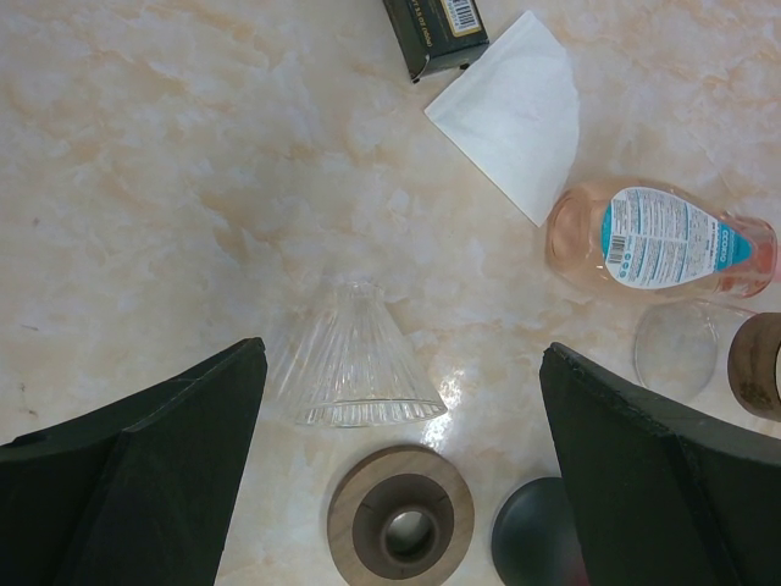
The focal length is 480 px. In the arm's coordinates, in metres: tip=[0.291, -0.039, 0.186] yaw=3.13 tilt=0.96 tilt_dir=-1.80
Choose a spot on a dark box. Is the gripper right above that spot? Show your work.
Dark box: pixel (441, 33)
Going straight down, the gripper lands at: (328, 337)
Error right in the picture ≈ 0.063 m
Error up in the picture ≈ 0.187 m
Picture right, in the arm's axes = (cos(yaw), sin(yaw)) = (cos(3.13), sin(3.13)) = (-1.000, 0.012)
Picture up, in the arm's axes = (-sin(yaw), cos(yaw)) = (-0.012, -1.000)
Move = error right × picture right + error up × picture up = 0.063 × (-1.000, 0.012) + 0.187 × (-0.012, -1.000) = (-0.065, -0.186) m
New position = tip + move = (0.291, -0.039) + (-0.065, -0.186) = (0.226, -0.225) m
Distance to move = √((-0.065)² + (-0.186)²) = 0.197 m
Lined up (within 0.02 m)? 0.197 ≥ 0.02, so no
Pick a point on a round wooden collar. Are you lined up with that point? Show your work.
Round wooden collar: pixel (403, 479)
Going straight down, the gripper lands at: (328, 337)
Error right in the picture ≈ 0.048 m
Error up in the picture ≈ -0.093 m
Picture right, in the arm's axes = (cos(yaw), sin(yaw)) = (cos(3.13), sin(3.13)) = (-1.000, 0.012)
Picture up, in the arm's axes = (-sin(yaw), cos(yaw)) = (-0.012, -1.000)
Move = error right × picture right + error up × picture up = 0.048 × (-1.000, 0.012) + (-0.093) × (-0.012, -1.000) = (-0.047, 0.094) m
New position = tip + move = (0.291, -0.039) + (-0.047, 0.094) = (0.244, 0.055) m
Distance to move = √((-0.047)² + 0.094²) = 0.105 m
Lined up (within 0.02 m)? 0.105 ≥ 0.02, so no
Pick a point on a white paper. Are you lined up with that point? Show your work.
White paper: pixel (508, 112)
Going straight down, the gripper lands at: (328, 337)
Error right in the picture ≈ 0.127 m
Error up in the picture ≈ 0.158 m
Picture right, in the arm's axes = (cos(yaw), sin(yaw)) = (cos(3.13), sin(3.13)) = (-1.000, 0.012)
Picture up, in the arm's axes = (-sin(yaw), cos(yaw)) = (-0.012, -1.000)
Move = error right × picture right + error up × picture up = 0.127 × (-1.000, 0.012) + 0.158 × (-0.012, -1.000) = (-0.129, -0.156) m
New position = tip + move = (0.291, -0.039) + (-0.129, -0.156) = (0.162, -0.195) m
Distance to move = √((-0.129)² + (-0.156)²) = 0.202 m
Lined up (within 0.02 m)? 0.202 ≥ 0.02, so no
